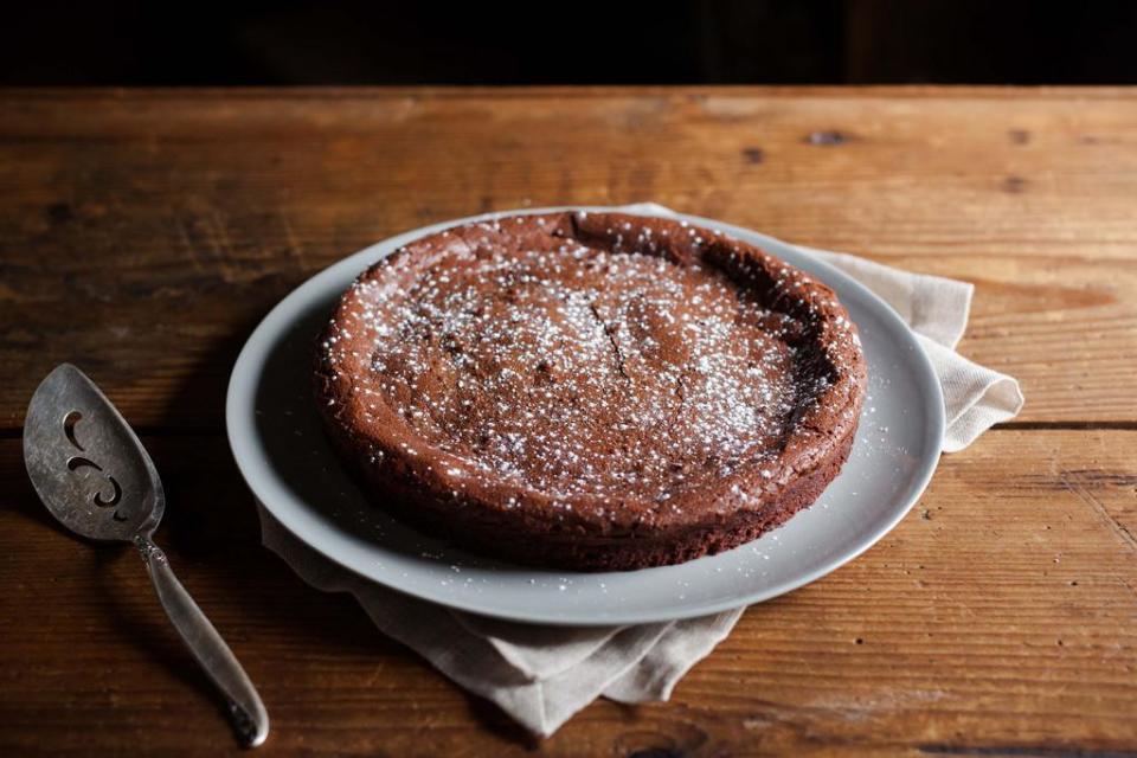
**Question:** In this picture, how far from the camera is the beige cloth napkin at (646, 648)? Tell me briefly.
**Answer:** About 627 mm.

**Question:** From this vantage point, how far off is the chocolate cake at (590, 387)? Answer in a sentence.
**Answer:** That's 713 mm.

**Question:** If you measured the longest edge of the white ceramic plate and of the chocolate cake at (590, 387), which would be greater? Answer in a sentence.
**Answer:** The white ceramic plate is physically larger.

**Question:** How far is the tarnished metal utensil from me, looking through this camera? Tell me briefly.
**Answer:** Estimated at 685 mm.

